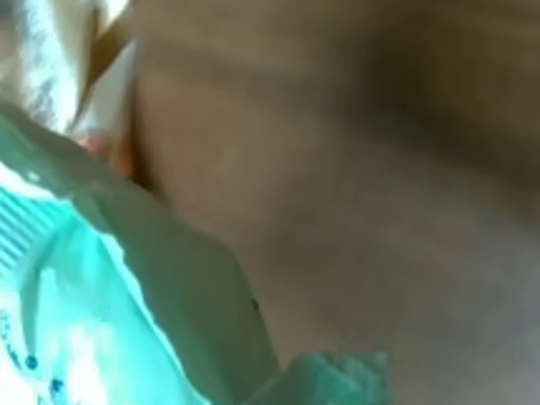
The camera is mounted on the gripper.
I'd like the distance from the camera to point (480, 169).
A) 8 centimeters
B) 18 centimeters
B)

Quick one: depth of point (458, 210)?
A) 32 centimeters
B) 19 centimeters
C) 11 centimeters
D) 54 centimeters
B)

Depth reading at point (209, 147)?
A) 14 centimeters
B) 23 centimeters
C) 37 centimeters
B)

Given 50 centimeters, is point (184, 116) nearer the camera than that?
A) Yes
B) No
A)

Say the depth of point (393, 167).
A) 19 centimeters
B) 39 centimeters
A)

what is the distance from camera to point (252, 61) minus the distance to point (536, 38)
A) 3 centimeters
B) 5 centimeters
B)

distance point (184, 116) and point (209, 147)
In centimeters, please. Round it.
1 centimeter.

